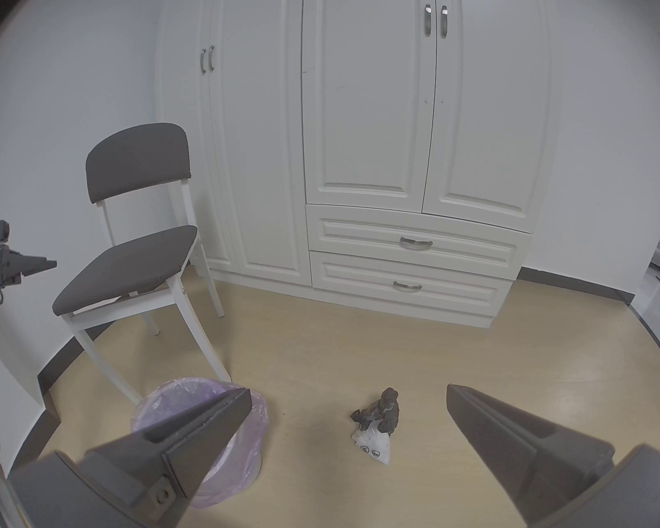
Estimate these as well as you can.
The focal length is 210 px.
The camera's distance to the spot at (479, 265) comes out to 25.2 inches.
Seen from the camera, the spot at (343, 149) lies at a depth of 24.9 inches.
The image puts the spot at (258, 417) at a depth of 14.2 inches.
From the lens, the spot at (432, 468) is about 13.7 inches away.
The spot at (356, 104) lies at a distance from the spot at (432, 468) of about 40.1 inches.
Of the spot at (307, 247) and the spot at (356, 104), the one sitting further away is the spot at (307, 247).
